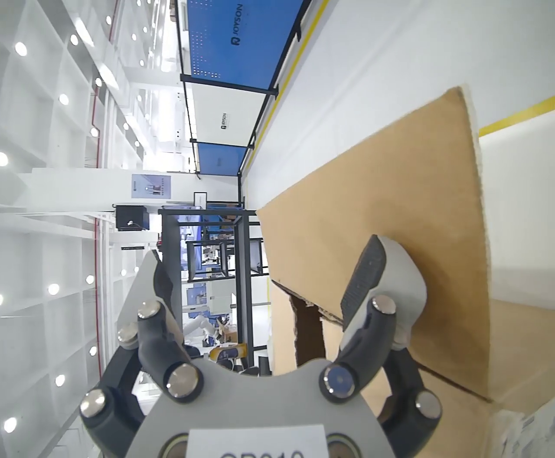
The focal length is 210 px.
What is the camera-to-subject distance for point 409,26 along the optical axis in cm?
88.4

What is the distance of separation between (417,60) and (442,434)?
1.331 m

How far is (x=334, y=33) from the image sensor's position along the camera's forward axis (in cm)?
145.7

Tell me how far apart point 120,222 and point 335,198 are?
14.318ft

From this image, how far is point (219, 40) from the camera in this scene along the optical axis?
6.251 feet

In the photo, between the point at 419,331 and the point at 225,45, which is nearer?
the point at 419,331

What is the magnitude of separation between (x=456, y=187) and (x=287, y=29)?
2595 mm

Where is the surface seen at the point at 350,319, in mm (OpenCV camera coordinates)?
(34, 36, 85)

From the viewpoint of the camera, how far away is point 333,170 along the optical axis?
0.139m

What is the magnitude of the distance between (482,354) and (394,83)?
4.474ft

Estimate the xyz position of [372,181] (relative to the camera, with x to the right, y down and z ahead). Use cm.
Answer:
(5.7, -2.7, 11.3)

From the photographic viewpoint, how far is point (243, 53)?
2073mm

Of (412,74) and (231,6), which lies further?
(231,6)

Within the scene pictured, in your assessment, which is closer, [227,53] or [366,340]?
[366,340]

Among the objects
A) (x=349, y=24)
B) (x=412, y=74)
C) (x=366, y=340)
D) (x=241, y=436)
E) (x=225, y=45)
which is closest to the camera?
(x=241, y=436)

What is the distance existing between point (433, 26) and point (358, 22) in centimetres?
63.5

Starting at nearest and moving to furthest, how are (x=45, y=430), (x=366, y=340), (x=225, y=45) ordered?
1. (x=366, y=340)
2. (x=225, y=45)
3. (x=45, y=430)

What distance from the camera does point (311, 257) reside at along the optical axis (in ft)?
0.623

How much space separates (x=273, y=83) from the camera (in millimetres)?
2463

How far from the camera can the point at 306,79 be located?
190.4cm

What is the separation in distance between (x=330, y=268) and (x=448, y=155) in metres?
0.106

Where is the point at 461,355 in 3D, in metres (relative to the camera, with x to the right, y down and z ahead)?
(0.085, 0.053, 0.086)

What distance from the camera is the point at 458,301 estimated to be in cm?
8.5
